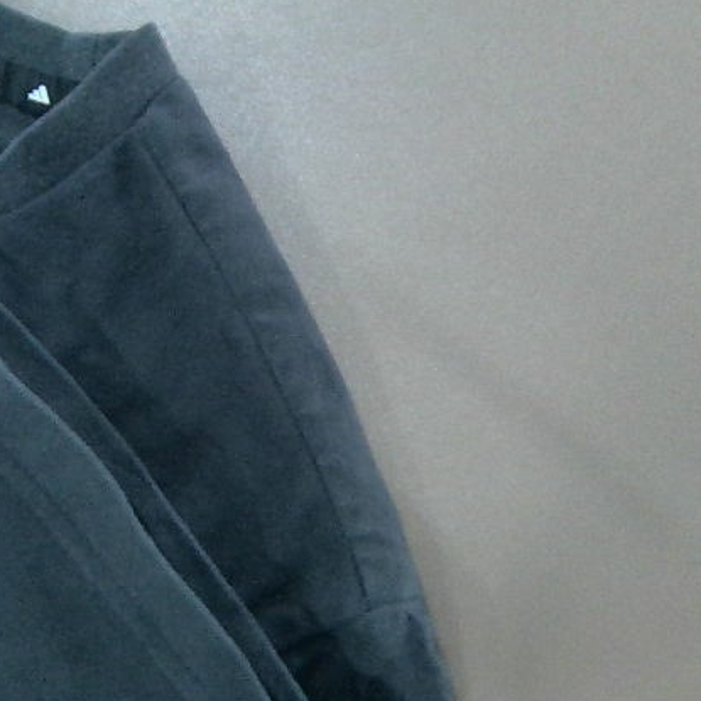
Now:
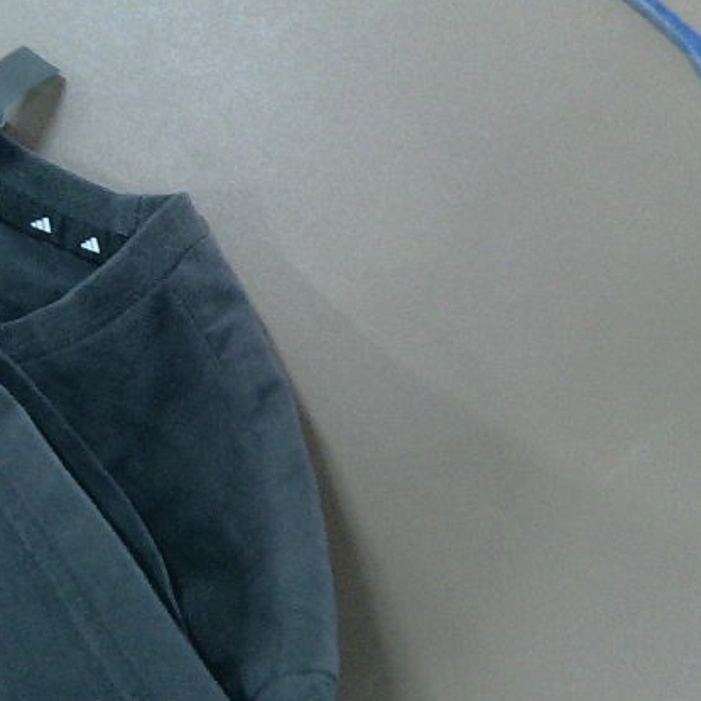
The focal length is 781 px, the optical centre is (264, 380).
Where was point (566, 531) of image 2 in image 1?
out of view
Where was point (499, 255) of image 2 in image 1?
[617, 148]
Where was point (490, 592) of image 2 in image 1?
[609, 569]
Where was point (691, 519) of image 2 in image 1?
out of view
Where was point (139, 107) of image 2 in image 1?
out of view
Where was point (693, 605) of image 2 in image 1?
out of view
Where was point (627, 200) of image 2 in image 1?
out of view
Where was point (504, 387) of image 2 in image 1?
[625, 309]
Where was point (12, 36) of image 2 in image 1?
out of view
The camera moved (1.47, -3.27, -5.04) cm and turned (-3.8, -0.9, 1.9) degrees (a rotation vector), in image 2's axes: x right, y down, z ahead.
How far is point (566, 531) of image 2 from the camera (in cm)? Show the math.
Match in image 1: out of view, so can't triangulate
Estimated depth ≈ 21.9 cm
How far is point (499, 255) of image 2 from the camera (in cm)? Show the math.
Match in image 1: (617, 148)
Lens distortion: small
Without the rotation = (617, 148) rotated by (3.8, 0.9, -1.9) degrees = (631, 76)
Disparity in y = 76 − 255 = -179 px
Pixels from centre = 76 − 380 = -304 px
Depth = (focal length × move down − pixels from centre × move ahead) ÷ disparity = (781 × (-3.27) − (-304) × (-5.04)) ÷ (-179) = (-2553.87 − 1532.16) ÷ (-179) = -4086.03 ÷ (-179) = 22.8 cm
